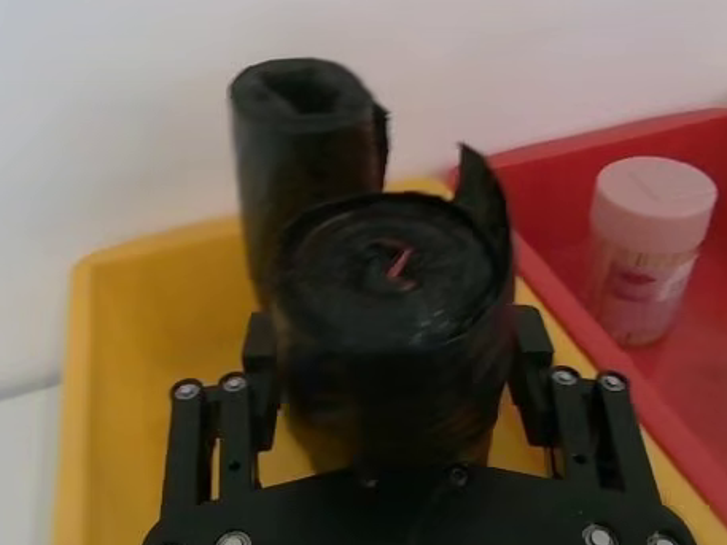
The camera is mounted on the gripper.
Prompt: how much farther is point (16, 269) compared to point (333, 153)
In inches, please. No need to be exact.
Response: 4 in

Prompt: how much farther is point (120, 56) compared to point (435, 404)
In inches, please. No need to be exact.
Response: 4 in

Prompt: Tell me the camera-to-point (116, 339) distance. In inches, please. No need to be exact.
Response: 11 in

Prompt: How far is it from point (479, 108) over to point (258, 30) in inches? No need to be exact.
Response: 5 in

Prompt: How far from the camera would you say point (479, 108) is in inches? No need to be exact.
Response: 12 in

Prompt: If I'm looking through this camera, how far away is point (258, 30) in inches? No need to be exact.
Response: 10 in

